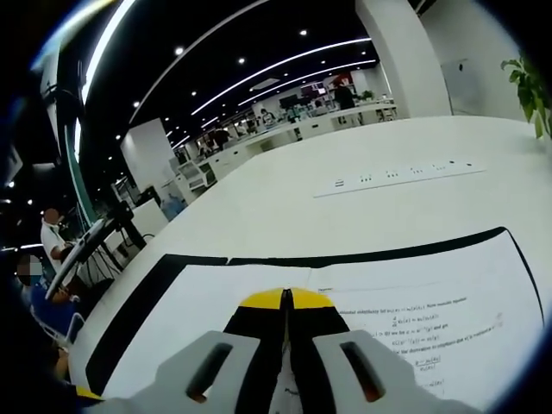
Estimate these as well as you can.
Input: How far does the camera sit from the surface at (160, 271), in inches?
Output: I'd estimate 9.5 inches.
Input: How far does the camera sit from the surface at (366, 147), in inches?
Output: I'd estimate 15.6 inches.
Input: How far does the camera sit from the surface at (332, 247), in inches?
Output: I'd estimate 6.4 inches.
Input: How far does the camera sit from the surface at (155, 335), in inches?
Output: I'd estimate 4.8 inches.
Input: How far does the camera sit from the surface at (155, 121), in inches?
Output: I'd estimate 139.0 inches.
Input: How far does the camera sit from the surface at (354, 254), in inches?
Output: I'd estimate 5.7 inches.
